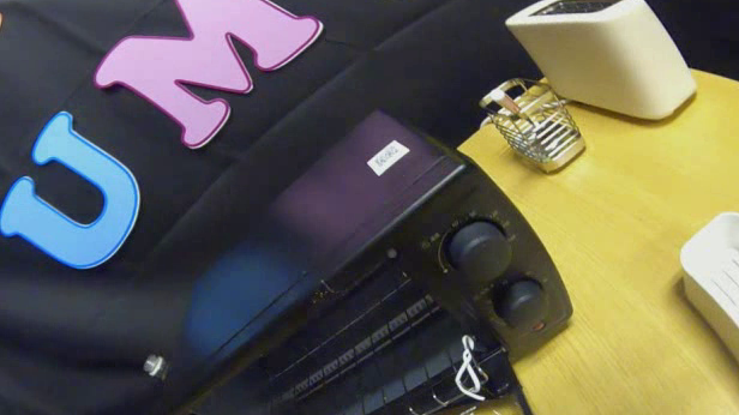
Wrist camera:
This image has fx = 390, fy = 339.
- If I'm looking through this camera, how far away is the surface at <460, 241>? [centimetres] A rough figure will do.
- 22 centimetres
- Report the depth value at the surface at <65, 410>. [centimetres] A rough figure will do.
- 63 centimetres
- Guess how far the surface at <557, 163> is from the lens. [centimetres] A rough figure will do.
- 45 centimetres
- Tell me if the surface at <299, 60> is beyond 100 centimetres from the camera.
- No
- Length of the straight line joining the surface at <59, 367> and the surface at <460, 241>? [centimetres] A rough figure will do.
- 102 centimetres
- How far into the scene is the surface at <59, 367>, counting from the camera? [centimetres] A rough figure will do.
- 67 centimetres
